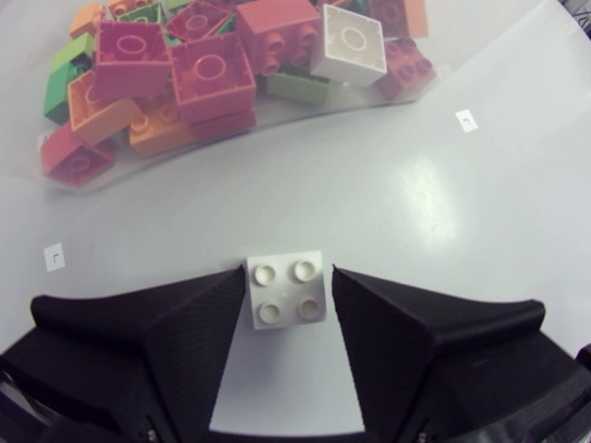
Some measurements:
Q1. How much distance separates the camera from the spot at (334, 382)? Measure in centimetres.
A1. 12.9 cm

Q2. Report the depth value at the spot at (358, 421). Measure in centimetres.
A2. 12.6 cm

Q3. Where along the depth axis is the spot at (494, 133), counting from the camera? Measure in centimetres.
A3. 15.8 cm

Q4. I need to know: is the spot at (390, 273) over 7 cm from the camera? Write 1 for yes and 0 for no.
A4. 1

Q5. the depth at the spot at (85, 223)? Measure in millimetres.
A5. 127 mm

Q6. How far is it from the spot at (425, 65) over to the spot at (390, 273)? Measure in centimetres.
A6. 10.4 cm

